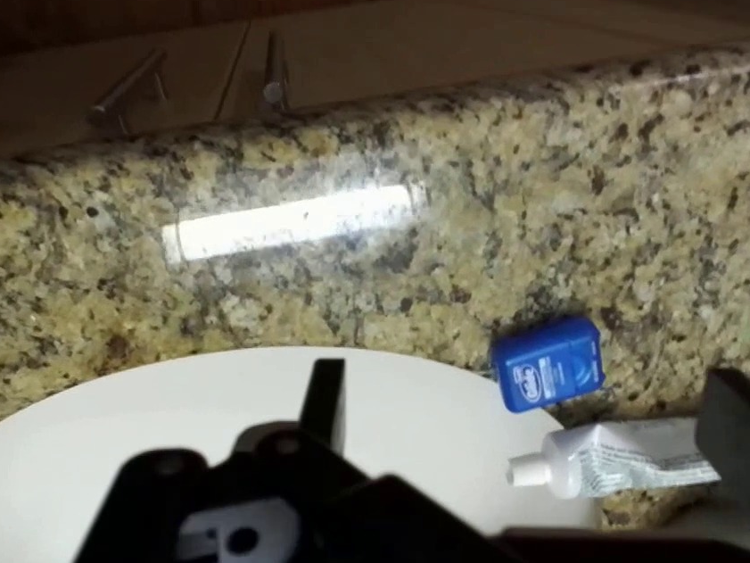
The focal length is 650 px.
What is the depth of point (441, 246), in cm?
29.5
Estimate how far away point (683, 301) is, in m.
0.332
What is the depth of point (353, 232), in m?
0.285
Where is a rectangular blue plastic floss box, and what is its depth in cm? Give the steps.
Location: (545, 360)
Opposite edges: (498, 380), (598, 349)
Size in the image = √((598 - 498)² + (380 - 349)²) = 105 px
Real size ≈ 5.1 cm
Depth = focal length · real size / size in the image = 650 · 5.1 / 105 = 31.6 cm
